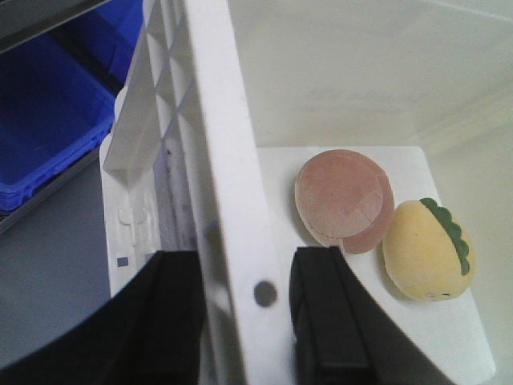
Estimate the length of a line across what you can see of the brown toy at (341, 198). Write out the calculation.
Actual span ~ 8.0 cm
Edge pixels: (295, 184), (392, 215)
Apparent span = sqrt((392 - 295)**2 + (215 - 184)**2) = 102 px
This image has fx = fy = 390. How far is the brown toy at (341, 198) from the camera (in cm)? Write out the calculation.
Distance from the camera = focal length * actual span / apparent span = 390 * 8.0 / 102 = 30.6 cm
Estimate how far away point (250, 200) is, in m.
0.093
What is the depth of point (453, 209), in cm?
42.4
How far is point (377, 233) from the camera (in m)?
0.308
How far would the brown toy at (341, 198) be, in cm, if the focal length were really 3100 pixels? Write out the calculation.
Distance from the camera = focal length * actual span / apparent span = 3100 * 8.0 / 102 = 243.1 cm
